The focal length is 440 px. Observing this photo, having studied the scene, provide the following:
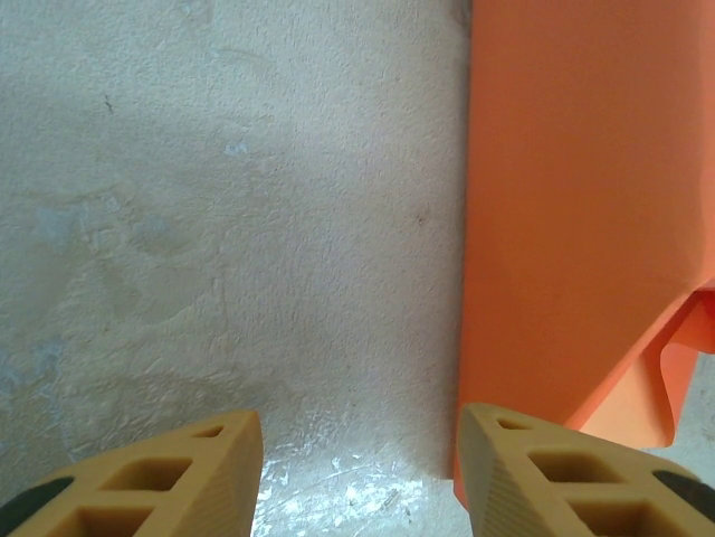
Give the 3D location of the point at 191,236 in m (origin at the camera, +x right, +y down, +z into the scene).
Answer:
(-0.039, -0.007, 0.106)

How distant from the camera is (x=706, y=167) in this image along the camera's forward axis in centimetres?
8.5

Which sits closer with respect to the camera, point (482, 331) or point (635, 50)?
point (635, 50)

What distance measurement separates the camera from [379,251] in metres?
0.127

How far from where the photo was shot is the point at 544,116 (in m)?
0.116

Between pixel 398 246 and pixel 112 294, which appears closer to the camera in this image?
pixel 112 294

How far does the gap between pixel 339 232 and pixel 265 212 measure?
21 mm

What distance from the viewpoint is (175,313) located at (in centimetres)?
10.4

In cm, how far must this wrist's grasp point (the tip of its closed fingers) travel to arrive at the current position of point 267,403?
3.0

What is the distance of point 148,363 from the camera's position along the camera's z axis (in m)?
0.101

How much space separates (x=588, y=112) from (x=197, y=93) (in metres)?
0.096

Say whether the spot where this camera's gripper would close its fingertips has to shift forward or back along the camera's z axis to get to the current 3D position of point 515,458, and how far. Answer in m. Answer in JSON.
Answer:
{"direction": "back", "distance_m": 0.026}

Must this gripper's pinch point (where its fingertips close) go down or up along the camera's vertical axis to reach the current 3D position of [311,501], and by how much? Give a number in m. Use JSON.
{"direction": "down", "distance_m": 0.029}

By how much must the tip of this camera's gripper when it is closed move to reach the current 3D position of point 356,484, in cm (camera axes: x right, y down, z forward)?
(0.0, 2.8, 2.9)

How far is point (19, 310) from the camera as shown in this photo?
91mm

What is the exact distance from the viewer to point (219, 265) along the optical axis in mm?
108

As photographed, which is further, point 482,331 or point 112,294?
point 482,331

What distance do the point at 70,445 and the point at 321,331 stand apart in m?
0.062

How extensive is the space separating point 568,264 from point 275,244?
74mm

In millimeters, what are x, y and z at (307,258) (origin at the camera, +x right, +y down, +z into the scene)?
(-12, -2, 118)

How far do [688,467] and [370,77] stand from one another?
0.694 ft

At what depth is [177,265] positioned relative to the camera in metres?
0.104

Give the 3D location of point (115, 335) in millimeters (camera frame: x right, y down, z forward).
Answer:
(-54, 16, 98)

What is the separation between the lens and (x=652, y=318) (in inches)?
3.56

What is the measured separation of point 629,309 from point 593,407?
0.083 ft
